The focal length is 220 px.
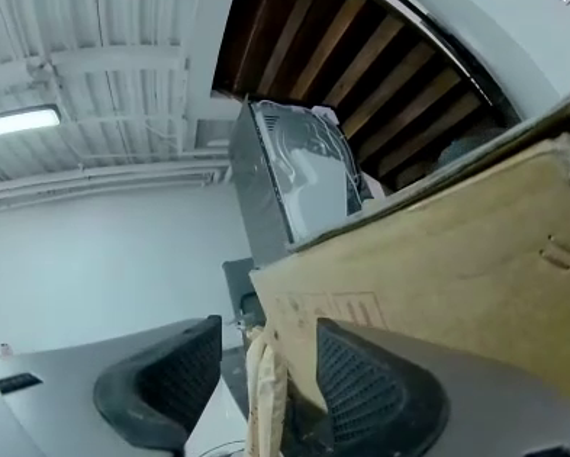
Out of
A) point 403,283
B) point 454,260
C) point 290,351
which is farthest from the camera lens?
point 290,351

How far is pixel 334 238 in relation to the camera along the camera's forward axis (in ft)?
0.580

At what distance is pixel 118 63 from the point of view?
1.074m

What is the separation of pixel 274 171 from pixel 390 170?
1.682 meters

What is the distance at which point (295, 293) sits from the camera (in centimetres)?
27.2

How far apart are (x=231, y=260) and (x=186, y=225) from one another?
0.706 metres

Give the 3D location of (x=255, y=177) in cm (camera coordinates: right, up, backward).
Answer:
(-14.2, 25.0, -105.2)

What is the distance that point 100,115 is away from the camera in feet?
5.076

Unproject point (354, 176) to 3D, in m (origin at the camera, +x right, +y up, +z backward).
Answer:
(0.354, 0.259, -1.067)

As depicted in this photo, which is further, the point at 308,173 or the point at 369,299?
the point at 308,173

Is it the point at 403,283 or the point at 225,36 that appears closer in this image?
the point at 403,283

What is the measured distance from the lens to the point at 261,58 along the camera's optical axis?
4.789 feet

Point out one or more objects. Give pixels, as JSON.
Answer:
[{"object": "pale wrapped toothbrushes", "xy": [261, 447]}]

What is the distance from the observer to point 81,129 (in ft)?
5.274

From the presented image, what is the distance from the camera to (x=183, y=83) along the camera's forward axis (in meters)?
1.410

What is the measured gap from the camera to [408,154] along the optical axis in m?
1.900

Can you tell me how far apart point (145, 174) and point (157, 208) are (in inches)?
18.35

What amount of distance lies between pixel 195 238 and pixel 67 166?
6.339ft
